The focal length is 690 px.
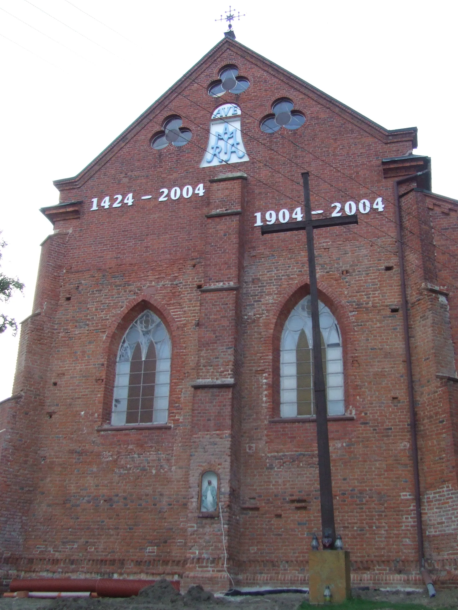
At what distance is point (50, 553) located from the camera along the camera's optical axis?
13620 millimetres

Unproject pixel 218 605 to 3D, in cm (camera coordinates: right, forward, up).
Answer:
(-17, 1119, -490)

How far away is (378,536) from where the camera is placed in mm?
12305

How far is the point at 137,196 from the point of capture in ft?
55.5

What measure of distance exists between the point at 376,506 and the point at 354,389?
2262mm

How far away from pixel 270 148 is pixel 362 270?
403 cm

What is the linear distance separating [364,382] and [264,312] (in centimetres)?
260

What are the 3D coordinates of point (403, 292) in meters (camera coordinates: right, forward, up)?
(3.55, 14.03, 0.26)

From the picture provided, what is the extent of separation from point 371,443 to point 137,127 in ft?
33.4

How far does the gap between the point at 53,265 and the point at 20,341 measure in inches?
79.3

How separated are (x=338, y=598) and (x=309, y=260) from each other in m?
5.25

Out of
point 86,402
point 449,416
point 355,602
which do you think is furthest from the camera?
point 86,402

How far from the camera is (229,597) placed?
11731mm

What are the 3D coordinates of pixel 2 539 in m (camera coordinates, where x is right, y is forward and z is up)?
(-4.50, 13.64, -4.65)

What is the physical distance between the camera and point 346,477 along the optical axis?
42.2ft

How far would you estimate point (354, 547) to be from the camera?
1233cm

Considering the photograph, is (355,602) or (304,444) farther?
(304,444)

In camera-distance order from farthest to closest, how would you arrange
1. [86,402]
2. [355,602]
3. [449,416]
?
[86,402] → [449,416] → [355,602]

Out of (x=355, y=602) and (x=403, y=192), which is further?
(x=403, y=192)

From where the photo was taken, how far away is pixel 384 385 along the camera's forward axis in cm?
1344

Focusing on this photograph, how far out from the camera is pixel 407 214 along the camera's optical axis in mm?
14803

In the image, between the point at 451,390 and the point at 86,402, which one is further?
the point at 86,402

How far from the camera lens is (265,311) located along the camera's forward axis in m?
14.7
